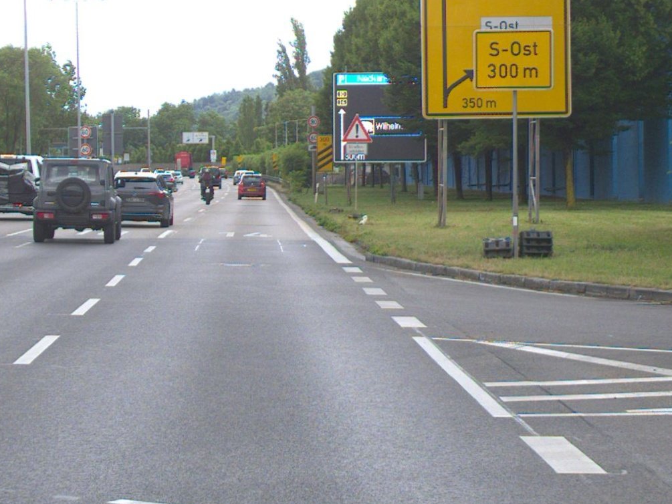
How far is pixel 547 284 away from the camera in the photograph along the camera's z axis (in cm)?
2983

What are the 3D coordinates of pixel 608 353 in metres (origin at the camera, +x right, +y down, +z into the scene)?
(2.28, 0.85, 19.23)

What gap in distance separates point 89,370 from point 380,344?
11.4 feet

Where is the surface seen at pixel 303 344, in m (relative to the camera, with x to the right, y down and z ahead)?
(-0.28, 0.79, 19.62)

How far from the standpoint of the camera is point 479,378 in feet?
55.3

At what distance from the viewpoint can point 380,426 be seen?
45.2 ft

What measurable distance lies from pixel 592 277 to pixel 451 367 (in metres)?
11.9

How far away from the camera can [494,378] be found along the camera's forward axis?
17.0 meters

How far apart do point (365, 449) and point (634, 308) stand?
1336 cm

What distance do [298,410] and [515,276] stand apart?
1694 centimetres

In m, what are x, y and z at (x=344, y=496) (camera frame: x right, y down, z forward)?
(0.04, 1.16, 10.97)

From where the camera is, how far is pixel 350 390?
15.8 metres

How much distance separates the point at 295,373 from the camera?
17069mm

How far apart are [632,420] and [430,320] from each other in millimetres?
8934

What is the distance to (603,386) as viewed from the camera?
1641 centimetres

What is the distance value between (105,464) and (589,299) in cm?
1571

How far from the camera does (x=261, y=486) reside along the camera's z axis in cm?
1123

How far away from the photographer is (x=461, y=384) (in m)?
16.5
